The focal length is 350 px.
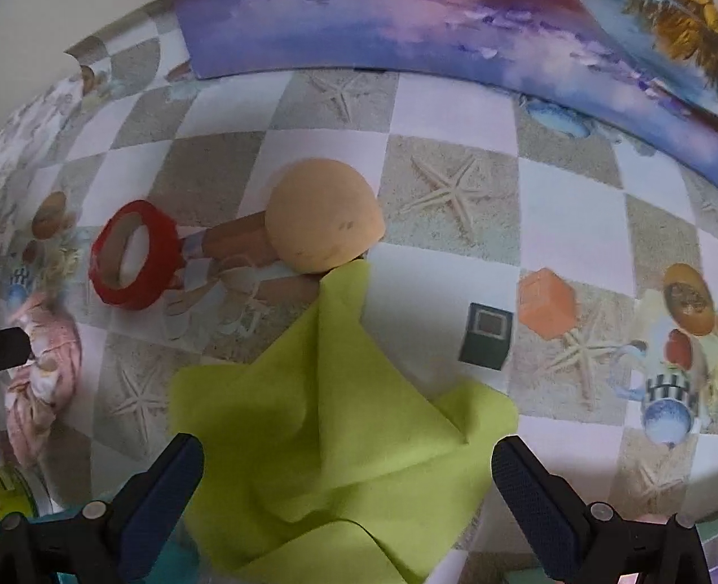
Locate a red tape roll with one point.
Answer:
(135,255)

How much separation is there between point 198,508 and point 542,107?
27.0 centimetres

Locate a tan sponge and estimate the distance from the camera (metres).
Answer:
(324, 224), 0.141 metres

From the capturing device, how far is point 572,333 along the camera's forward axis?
0.131 m

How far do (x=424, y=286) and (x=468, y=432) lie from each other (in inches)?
2.43

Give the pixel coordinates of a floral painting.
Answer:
(451,10)

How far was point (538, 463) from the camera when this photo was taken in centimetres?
8.0

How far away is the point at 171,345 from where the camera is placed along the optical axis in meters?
0.146

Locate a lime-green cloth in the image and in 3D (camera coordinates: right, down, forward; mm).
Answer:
[338, 444], at (-6, 49, 105)

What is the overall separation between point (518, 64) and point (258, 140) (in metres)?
0.153

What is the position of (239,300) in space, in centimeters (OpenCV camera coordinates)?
(-5.3, 0.3, 14.8)

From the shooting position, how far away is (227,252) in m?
0.155

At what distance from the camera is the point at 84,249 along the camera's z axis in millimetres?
169

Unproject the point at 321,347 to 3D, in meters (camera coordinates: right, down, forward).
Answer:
(-0.013, 0.019, 0.121)

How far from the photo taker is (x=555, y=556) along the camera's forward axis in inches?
2.18

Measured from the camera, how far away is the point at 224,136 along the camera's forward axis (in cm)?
17.7

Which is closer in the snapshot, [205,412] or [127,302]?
[205,412]

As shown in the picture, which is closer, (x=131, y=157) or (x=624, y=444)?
(x=624, y=444)

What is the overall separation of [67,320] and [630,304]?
1.017 ft

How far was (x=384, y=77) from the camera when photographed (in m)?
0.177

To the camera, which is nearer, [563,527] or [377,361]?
[563,527]

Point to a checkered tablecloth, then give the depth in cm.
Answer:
[451, 105], 16.7 cm
